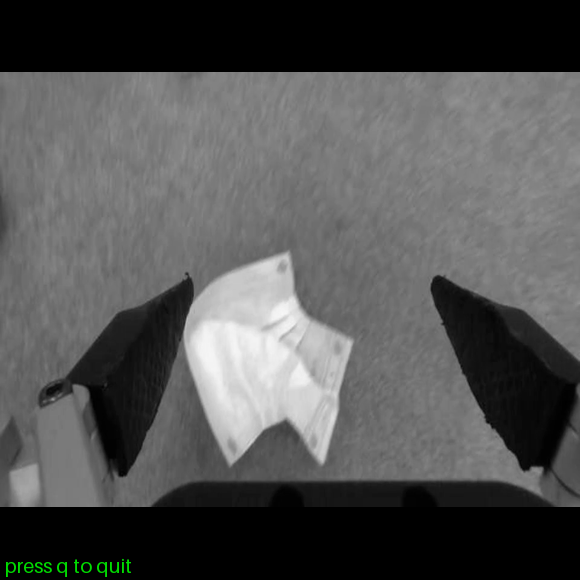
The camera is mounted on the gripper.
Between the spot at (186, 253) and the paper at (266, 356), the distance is eighty-seven millimetres.
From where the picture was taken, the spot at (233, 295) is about two hundred eight millimetres away.
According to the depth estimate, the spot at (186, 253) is two hundred twenty-four millimetres from the camera.
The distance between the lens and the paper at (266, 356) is two hundred one millimetres.
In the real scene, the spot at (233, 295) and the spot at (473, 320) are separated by one hundred fifty millimetres, point to point.
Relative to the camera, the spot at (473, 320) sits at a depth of ninety-nine millimetres.
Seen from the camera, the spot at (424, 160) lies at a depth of two hundred thirty-seven millimetres.
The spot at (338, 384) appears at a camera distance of two hundred one millimetres.
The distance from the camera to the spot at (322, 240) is two hundred twenty-four millimetres.
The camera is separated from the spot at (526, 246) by two hundred twenty millimetres.
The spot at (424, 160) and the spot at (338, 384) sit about one hundred fifty-three millimetres from each other.
